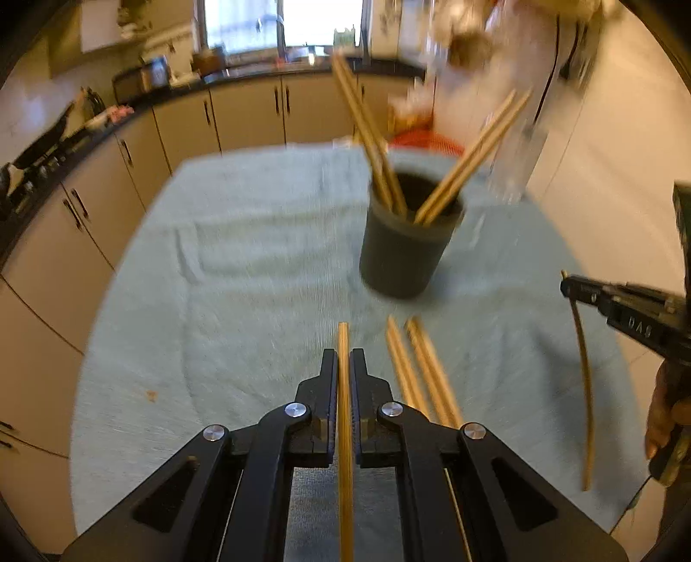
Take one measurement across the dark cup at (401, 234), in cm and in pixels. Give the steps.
Physical size ≈ 7.5 cm
Edge pixels: (365, 230), (449, 241)
Size in the image = √((449 − 365)² + (241 − 230)²) = 85 px
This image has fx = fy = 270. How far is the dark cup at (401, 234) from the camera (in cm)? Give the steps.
Depth = focal length × physical size / size in the image = 270 × 7.5 / 85 = 23.8 cm
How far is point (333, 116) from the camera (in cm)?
115.5
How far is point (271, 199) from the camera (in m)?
0.354
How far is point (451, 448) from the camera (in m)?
0.062
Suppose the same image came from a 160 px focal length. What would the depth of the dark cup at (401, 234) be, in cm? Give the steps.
Depth = focal length × physical size / size in the image = 160 × 7.5 / 85 = 14.1 cm
